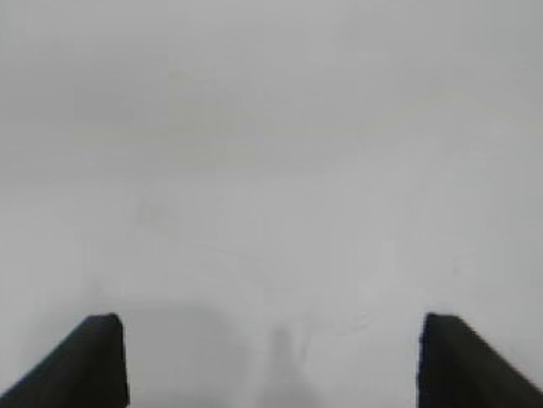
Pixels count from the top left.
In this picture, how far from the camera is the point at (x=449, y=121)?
About 31.3 centimeters
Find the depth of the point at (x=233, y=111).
About 31.7 centimeters
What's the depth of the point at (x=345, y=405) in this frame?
About 27.9 centimeters
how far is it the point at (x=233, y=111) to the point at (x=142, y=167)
About 4.4 centimeters
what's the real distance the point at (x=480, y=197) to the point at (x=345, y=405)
About 9.8 centimeters
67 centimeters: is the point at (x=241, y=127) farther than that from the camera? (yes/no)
No
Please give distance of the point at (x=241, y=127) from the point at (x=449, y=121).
About 8.5 centimeters
